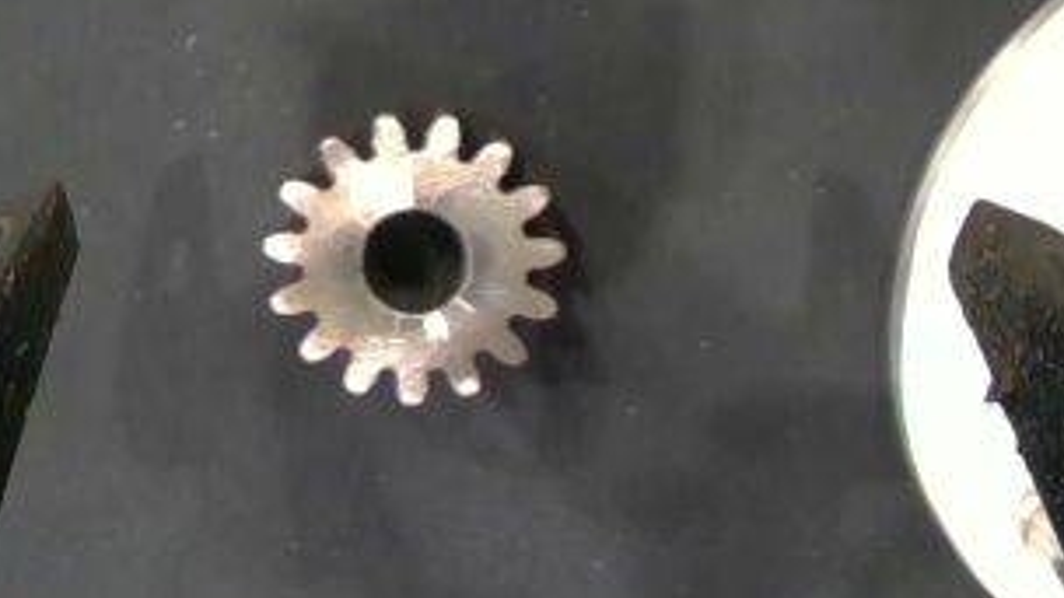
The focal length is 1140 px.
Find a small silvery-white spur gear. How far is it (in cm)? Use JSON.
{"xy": [414, 257], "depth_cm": 17.9}
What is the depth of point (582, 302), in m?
0.19
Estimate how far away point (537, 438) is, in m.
0.20
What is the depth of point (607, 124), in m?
0.18
